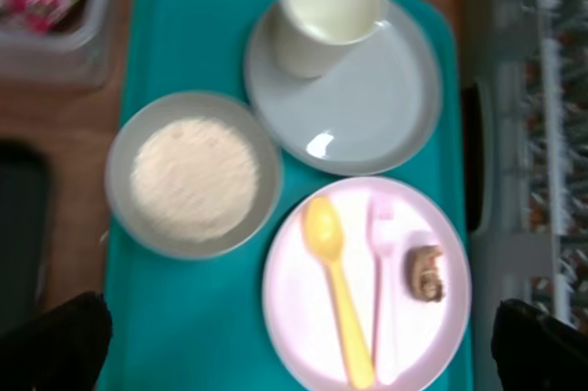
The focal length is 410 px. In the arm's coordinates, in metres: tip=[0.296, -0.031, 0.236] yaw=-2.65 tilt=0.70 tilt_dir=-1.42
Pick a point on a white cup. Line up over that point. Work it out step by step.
White cup: pixel (333, 1)
Going straight down, the gripper lands at: (217, 269)
Error right in the picture ≈ 0.069 m
Error up in the picture ≈ 0.200 m
Picture right, in the arm's axes = (cos(yaw), sin(yaw)) = (cos(-2.65), sin(-2.65)) = (-0.882, -0.472)
Picture up, in the arm's axes = (-sin(yaw), cos(yaw)) = (0.472, -0.882)
Move = error right * picture right + error up * picture up = 0.069 * (-0.882, -0.472) + 0.200 * (0.472, -0.882) = (0.034, -0.209) m
Target = tip + move = (0.296, -0.031) + (0.034, -0.209) = (0.330, -0.240) m
Distance to move = sqrt(0.034^2 + (-0.209)^2) = 0.212 m
Already lined up (within 0.02 m)? 0.212 >= 0.02, so no
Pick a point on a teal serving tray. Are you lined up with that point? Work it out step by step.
Teal serving tray: pixel (192, 349)
Going straight down, the gripper lands at: (217, 269)
Error right in the picture ≈ -0.016 m
Error up in the picture ≈ -0.061 m
Picture right, in the arm's axes = (cos(yaw), sin(yaw)) = (cos(-2.65), sin(-2.65)) = (-0.882, -0.472)
Picture up, in the arm's axes = (-sin(yaw), cos(yaw)) = (0.472, -0.882)
Move = error right * picture right + error up * picture up = -0.016 * (-0.882, -0.472) + (-0.061) * (0.472, -0.882) = (-0.015, 0.061) m
Target = tip + move = (0.296, -0.031) + (-0.015, 0.061) = (0.281, 0.030) m
Distance to move = sqrt((-0.015)^2 + 0.061^2) = 0.063 m
Lined up (within 0.02 m)? 0.063 >= 0.02, so no
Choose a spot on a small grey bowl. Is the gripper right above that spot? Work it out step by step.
Small grey bowl: pixel (206, 103)
Going straight down, the gripper lands at: (217, 269)
Error right in the picture ≈ -0.018 m
Error up in the picture ≈ 0.125 m
Picture right, in the arm's axes = (cos(yaw), sin(yaw)) = (cos(-2.65), sin(-2.65)) = (-0.882, -0.472)
Picture up, in the arm's axes = (-sin(yaw), cos(yaw)) = (0.472, -0.882)
Move = error right * picture right + error up * picture up = -0.018 * (-0.882, -0.472) + 0.125 * (0.472, -0.882) = (0.075, -0.102) m
Target = tip + move = (0.296, -0.031) + (0.075, -0.102) = (0.371, -0.133) m
Distance to move = sqrt(0.075^2 + (-0.102)^2) = 0.127 m
Lined up (within 0.02 m)? 0.127 >= 0.02, so no
